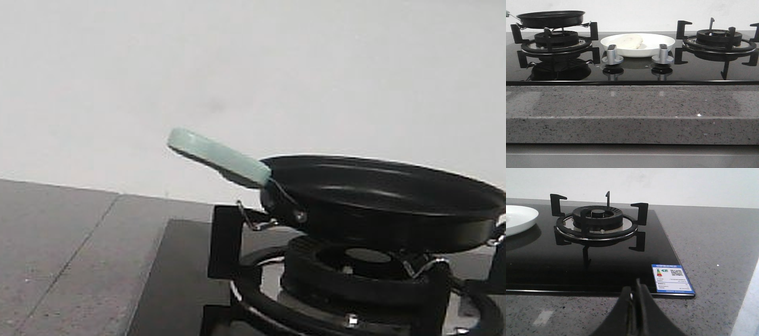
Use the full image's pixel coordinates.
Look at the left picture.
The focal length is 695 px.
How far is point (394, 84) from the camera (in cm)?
69.3
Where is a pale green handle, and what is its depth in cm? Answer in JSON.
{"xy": [220, 156], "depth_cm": 36.1}
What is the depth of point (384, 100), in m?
0.698
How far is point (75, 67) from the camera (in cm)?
70.0
